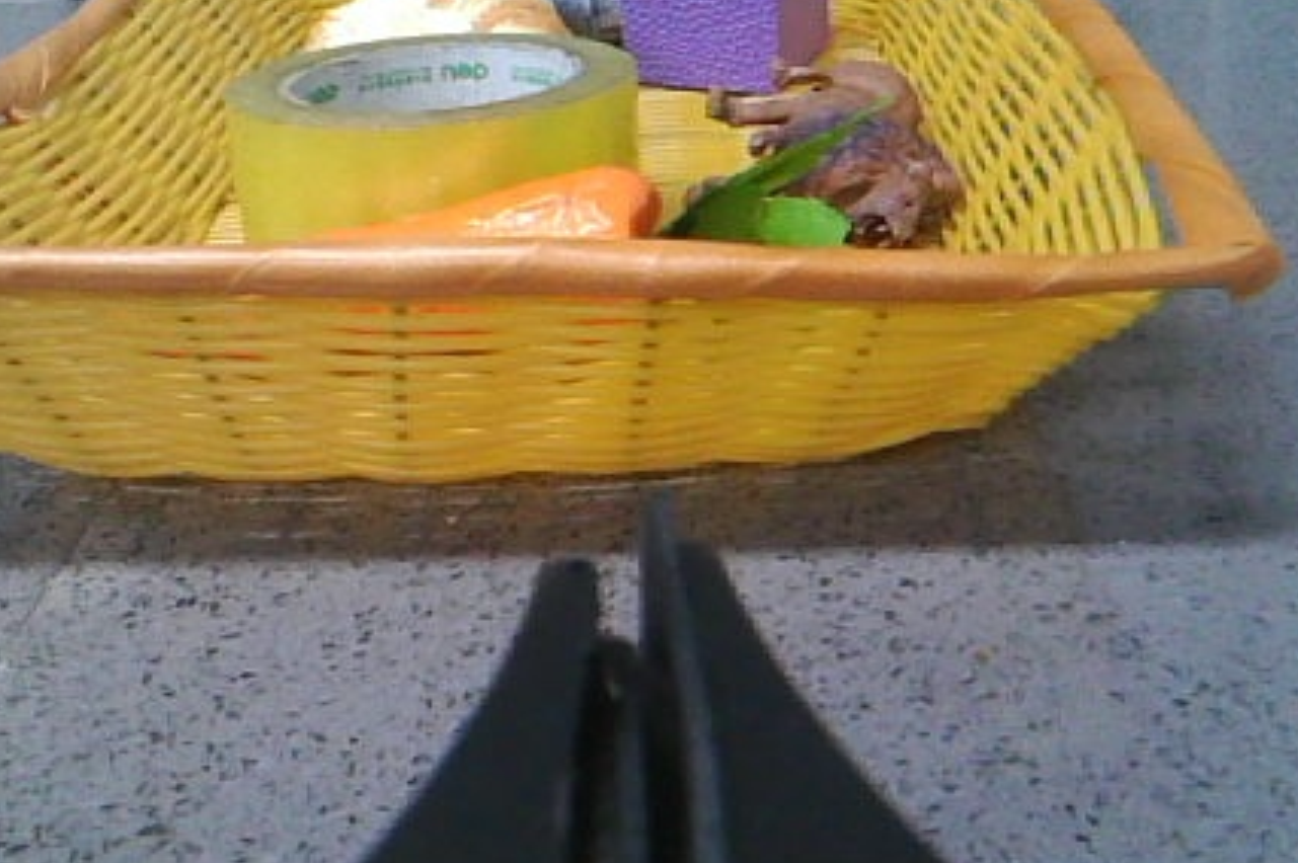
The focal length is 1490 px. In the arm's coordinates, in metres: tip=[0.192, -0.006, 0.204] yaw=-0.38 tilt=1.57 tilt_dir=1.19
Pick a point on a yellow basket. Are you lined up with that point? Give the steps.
Yellow basket: at (463, 369)
Where the gripper would land if lowered vertically: below the picture
Gap right in the picture ≈ -0.033 m
Gap up in the picture ≈ 0.159 m
Picture right, in the arm's axes = (cos(yaw), sin(yaw)) = (cos(-0.38), sin(-0.38)) = (0.929, -0.371)
Picture up, in the arm's axes = (-sin(yaw), cos(yaw)) = (0.371, 0.929)
Move = gap right · picture right + gap up · picture up = -0.033 · (0.929, -0.371) + 0.159 · (0.371, 0.929) = (0.028, 0.160) m
Goal = tip + move = (0.192, -0.006) + (0.028, 0.160) = (0.220, 0.154) m
Distance to move = √(0.028² + 0.160²) = 0.162 m
Lined up (within 0.02 m)? 0.162 ≥ 0.02, so no
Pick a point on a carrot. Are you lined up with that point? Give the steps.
Carrot: at (509, 208)
Where the gripper would land if lowered vertically: below the picture
Gap right in the picture ≈ -0.027 m
Gap up in the picture ≈ 0.220 m
Picture right, in the arm's axes = (cos(yaw), sin(yaw)) = (cos(-0.38), sin(-0.38)) = (0.929, -0.371)
Picture up, in the arm's axes = (-sin(yaw), cos(yaw)) = (0.371, 0.929)
Move = gap right · picture right + gap up · picture up = -0.027 · (0.929, -0.371) + 0.220 · (0.371, 0.929) = (0.057, 0.214) m
Goal = tip + move = (0.192, -0.006) + (0.057, 0.214) = (0.249, 0.208) m
Distance to move = √(0.057² + 0.214²) = 0.221 m
Lined up (within 0.02 m)? 0.221 ≥ 0.02, so no
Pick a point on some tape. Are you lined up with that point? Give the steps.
Tape: at (433, 132)
Where the gripper would land if lowered vertically: below the picture
Gap right in the picture ≈ -0.047 m
Gap up in the picture ≈ 0.244 m
Picture right, in the arm's axes = (cos(yaw), sin(yaw)) = (cos(-0.38), sin(-0.38)) = (0.929, -0.371)
Picture up, in the arm's axes = (-sin(yaw), cos(yaw)) = (0.371, 0.929)
Move = gap right · picture right + gap up · picture up = -0.047 · (0.929, -0.371) + 0.244 · (0.371, 0.929) = (0.047, 0.244) m
Goal = tip + move = (0.192, -0.006) + (0.047, 0.244) = (0.239, 0.238) m
Distance to move = √(0.047² + 0.244²) = 0.248 m
Lined up (within 0.02 m)? 0.248 ≥ 0.02, so no
